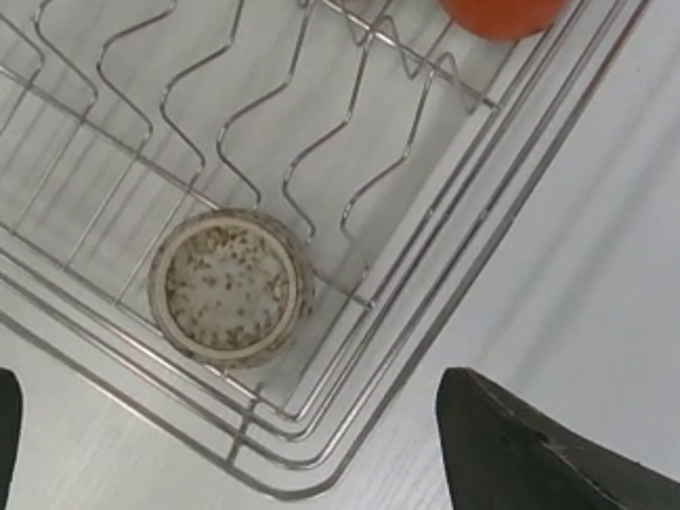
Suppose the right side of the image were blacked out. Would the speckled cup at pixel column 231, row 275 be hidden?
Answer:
no
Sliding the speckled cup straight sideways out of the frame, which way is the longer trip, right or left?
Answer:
right
